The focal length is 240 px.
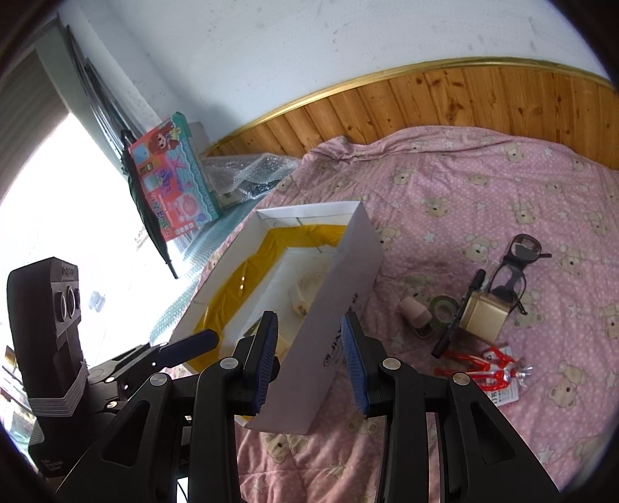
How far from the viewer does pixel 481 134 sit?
384 mm

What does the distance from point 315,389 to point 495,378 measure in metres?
0.212

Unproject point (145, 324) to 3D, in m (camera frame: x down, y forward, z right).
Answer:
(0.250, 0.700, -0.588)

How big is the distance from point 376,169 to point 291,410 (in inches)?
21.30

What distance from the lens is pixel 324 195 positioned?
595 mm

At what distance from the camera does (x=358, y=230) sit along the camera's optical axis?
310 mm

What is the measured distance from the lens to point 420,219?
15.59 inches

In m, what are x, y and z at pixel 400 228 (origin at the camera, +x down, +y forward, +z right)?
(-0.050, 0.410, 0.172)

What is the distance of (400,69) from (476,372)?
23.14 inches

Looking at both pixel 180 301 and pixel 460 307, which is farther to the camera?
pixel 180 301

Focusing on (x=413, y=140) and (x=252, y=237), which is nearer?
(x=252, y=237)

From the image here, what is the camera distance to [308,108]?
0.613 metres

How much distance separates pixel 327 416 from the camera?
0.850 feet

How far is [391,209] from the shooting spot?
456 millimetres

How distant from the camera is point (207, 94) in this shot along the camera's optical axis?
730mm

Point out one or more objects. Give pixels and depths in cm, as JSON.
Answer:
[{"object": "gold square box", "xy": [484, 315], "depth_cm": 20.1}]

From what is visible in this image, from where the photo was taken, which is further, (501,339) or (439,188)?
(439,188)

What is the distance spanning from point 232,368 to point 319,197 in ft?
1.827
